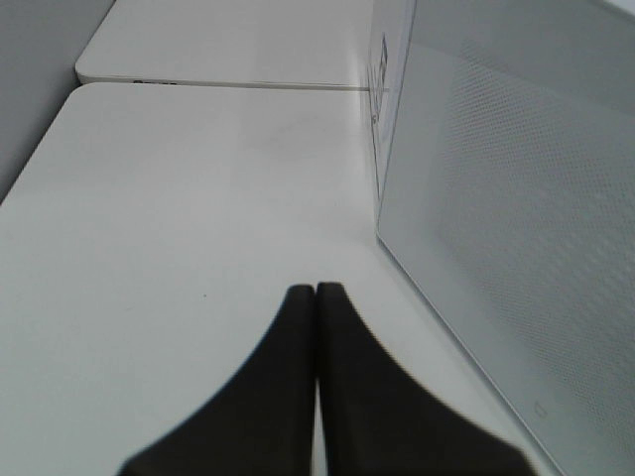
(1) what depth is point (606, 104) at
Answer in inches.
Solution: Looks like 7.6 in.
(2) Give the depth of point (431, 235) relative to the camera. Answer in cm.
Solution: It's 34.0 cm away.
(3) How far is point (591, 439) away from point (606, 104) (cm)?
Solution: Around 17.9 cm.
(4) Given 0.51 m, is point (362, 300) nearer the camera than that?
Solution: Yes.
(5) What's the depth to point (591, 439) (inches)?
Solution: Point (591, 439) sits about 10.3 in away.
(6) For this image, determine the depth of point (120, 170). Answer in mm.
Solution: Somewhere near 480 mm.
